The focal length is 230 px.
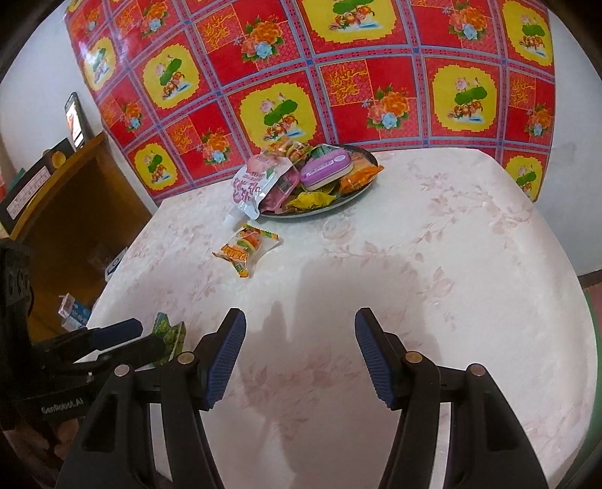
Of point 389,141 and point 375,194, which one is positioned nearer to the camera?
point 375,194

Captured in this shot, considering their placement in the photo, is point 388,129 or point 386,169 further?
point 388,129

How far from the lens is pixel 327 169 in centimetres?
21.9

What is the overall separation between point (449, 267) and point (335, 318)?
99mm

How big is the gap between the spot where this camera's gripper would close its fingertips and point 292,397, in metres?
0.059

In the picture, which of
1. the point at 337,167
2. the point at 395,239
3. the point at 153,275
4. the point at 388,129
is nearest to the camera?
the point at 395,239

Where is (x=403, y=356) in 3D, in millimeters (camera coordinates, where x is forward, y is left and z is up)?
(77, -39, -40)

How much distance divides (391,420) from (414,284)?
0.327 feet

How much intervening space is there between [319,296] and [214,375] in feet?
0.387

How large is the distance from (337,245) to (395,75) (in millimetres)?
252

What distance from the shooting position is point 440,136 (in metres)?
0.278

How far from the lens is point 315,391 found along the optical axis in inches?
5.10

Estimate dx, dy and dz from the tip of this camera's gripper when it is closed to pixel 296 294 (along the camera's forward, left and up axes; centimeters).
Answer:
(5.8, 0.6, 0.2)

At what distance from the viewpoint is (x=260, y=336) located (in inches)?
6.67

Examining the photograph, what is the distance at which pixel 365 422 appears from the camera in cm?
10.6

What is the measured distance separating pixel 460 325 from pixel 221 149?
41.7 cm

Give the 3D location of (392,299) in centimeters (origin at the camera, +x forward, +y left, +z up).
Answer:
(15.8, -6.6, -3.5)

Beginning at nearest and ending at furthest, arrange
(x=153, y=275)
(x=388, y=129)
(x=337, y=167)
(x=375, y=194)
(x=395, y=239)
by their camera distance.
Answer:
(x=395, y=239) < (x=337, y=167) < (x=375, y=194) < (x=153, y=275) < (x=388, y=129)

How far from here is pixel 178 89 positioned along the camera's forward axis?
0.273m

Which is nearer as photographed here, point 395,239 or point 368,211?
point 395,239

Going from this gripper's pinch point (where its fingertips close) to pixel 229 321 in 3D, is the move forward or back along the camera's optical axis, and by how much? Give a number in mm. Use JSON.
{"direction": "back", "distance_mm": 26}

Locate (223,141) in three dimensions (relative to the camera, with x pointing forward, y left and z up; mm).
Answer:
(352, 135, 191)

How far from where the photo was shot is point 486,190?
0.624 feet

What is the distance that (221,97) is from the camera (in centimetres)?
28.8

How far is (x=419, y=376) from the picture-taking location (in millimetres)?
64

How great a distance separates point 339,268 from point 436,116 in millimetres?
280

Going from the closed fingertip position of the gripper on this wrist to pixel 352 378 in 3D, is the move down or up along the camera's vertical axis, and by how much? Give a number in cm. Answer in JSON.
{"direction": "down", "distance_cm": 4.4}
